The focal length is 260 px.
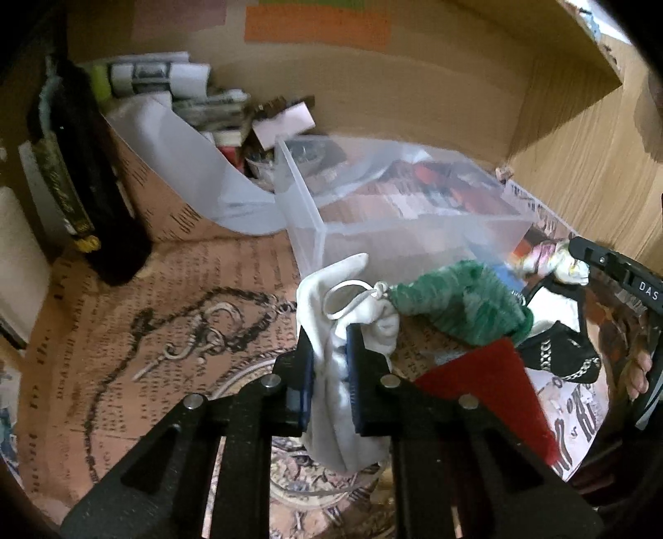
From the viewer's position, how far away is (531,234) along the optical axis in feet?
1.047

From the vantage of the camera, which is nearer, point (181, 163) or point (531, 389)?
point (531, 389)

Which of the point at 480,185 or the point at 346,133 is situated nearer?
the point at 480,185

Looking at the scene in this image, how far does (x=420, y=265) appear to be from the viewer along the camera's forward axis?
0.193m

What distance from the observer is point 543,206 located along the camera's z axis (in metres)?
0.349

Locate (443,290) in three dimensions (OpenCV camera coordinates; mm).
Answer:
(67, 14, 141)

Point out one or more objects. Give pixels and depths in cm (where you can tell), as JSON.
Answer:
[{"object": "green fuzzy cloth", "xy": [460, 307], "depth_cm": 14.6}, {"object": "white drawstring pouch", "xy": [340, 331], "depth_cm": 11.6}, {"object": "black chain-trimmed pouch", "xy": [560, 353]}]

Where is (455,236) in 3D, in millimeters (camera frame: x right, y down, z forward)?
(95, -24, 180)

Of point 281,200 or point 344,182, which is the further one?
point 344,182

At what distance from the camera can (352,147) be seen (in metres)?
0.262

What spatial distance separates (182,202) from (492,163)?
0.556m

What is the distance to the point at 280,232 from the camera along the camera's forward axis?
0.810 ft

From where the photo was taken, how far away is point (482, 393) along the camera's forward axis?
9.4 centimetres

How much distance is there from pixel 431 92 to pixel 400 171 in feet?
0.566

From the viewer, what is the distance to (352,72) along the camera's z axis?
28.9 centimetres

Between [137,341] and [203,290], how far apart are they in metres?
0.071

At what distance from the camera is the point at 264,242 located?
9.23 inches

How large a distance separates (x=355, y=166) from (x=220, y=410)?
288mm
